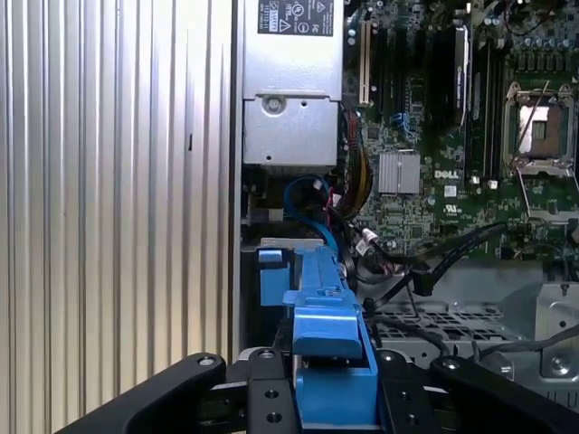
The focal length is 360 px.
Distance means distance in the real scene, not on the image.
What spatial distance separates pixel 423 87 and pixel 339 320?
344 millimetres

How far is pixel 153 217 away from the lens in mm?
403

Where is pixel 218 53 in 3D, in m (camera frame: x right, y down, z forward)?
(-0.080, -0.187, 0.399)

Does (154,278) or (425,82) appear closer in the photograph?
(425,82)

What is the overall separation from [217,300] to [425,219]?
24.9 cm

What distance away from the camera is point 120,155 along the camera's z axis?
39.8 centimetres

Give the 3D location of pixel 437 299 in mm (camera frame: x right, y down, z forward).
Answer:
(168, 90, 407)

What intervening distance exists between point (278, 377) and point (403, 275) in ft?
1.032

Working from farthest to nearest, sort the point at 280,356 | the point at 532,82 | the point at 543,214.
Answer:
the point at 532,82, the point at 543,214, the point at 280,356

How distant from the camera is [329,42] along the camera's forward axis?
0.234 meters

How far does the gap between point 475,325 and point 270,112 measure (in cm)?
29.1

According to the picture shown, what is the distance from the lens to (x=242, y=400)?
10.1cm

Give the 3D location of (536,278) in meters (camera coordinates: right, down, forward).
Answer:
(0.284, 0.067, 0.407)

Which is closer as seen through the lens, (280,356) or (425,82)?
(280,356)

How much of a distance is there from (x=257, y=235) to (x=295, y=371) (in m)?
0.187

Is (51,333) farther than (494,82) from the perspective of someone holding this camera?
Yes

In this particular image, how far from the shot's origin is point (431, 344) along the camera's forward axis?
0.316 metres

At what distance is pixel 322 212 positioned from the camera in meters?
0.308

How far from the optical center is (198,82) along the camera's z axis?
39.9cm

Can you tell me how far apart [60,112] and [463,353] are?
1.574 feet

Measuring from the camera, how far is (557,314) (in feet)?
1.025

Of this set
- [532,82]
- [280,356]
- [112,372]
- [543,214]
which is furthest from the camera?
[112,372]

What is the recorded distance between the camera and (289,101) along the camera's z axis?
0.236 meters
